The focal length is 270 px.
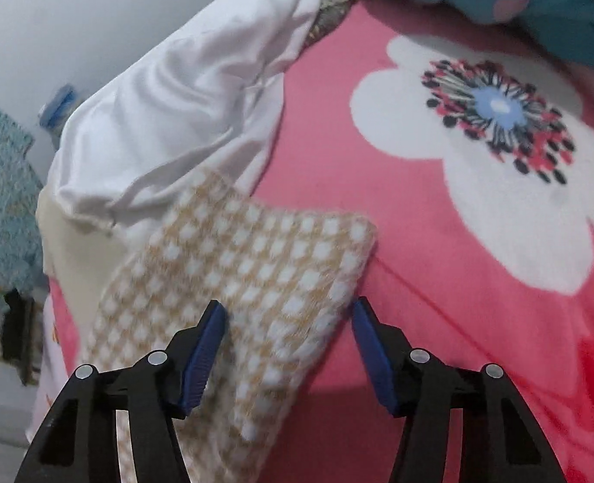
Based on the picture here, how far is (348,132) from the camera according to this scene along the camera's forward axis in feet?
0.49

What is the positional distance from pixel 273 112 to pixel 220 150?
0.05 m

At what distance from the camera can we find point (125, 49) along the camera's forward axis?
904 millimetres

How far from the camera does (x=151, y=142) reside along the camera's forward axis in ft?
0.47

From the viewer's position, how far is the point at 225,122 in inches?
6.54

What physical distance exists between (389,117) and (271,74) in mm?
132

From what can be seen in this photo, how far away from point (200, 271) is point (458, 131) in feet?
0.52

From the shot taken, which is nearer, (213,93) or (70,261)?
(70,261)

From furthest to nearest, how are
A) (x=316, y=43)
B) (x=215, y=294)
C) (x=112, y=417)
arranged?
(x=316, y=43) → (x=215, y=294) → (x=112, y=417)

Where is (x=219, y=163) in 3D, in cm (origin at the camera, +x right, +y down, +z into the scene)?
(-4.9, -5.0, 15.9)

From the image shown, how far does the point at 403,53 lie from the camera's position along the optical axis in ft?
0.56

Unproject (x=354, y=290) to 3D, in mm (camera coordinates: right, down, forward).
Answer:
(24, 20, 109)

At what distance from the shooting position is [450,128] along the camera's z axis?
121 millimetres

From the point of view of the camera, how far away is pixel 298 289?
0.363ft

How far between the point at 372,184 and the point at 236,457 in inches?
5.52

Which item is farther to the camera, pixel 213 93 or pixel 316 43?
pixel 316 43

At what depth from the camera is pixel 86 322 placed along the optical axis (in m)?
0.13

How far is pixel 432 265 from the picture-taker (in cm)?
10.1

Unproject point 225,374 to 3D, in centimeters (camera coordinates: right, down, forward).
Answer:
(-3.1, 5.9, 10.5)

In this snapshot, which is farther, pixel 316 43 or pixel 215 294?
pixel 316 43

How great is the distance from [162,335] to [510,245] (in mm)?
159

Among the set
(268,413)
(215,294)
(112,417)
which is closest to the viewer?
(112,417)

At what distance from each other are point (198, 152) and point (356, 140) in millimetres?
98
